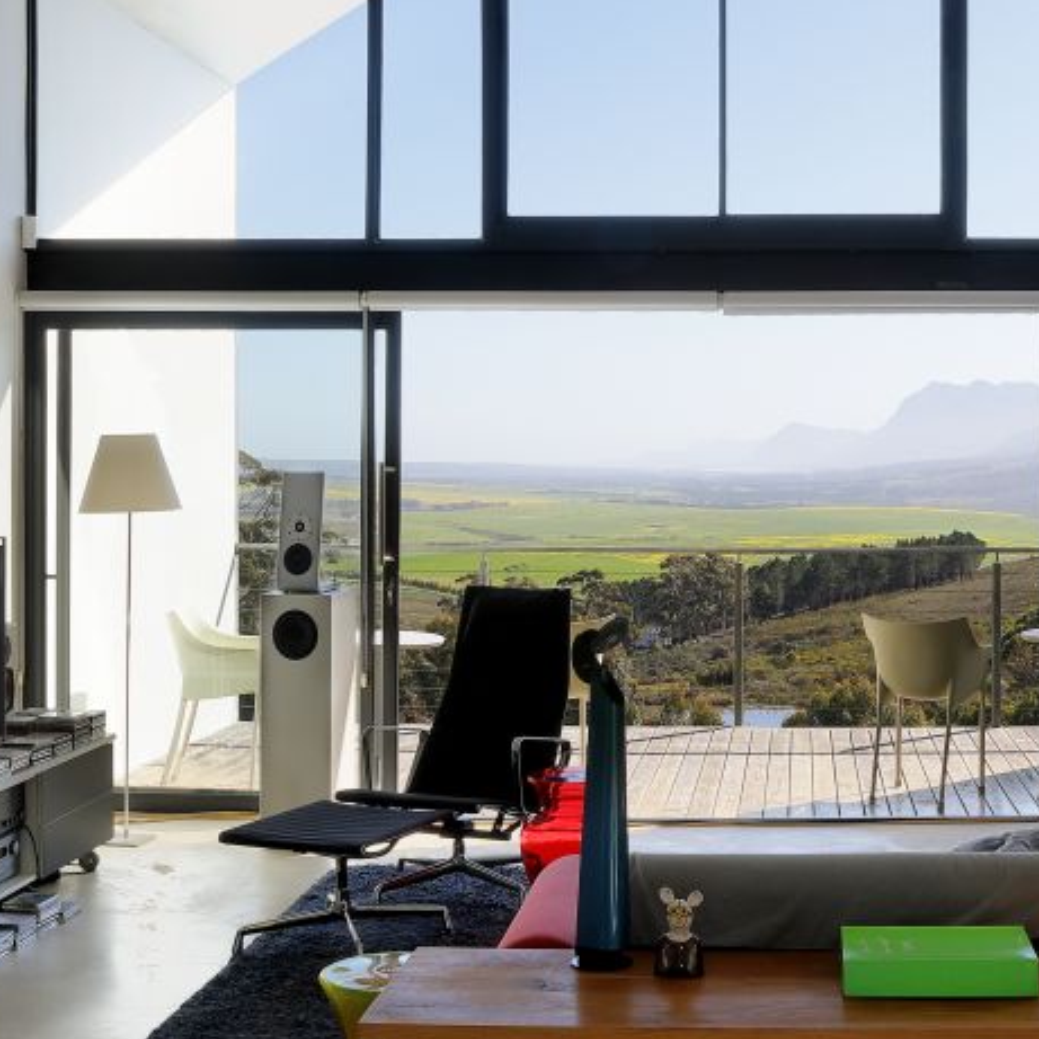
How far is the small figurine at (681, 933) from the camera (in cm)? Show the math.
Edge pixels: (670, 887), (670, 979)
Actual size ≈ 15.5 cm
Apparent size = 979 - 887 = 92 px
Focal length ≈ 1830 px
Distance from the camera = focal length × actual size / apparent size = 1830 × 15.5 / 92 = 308.3 cm
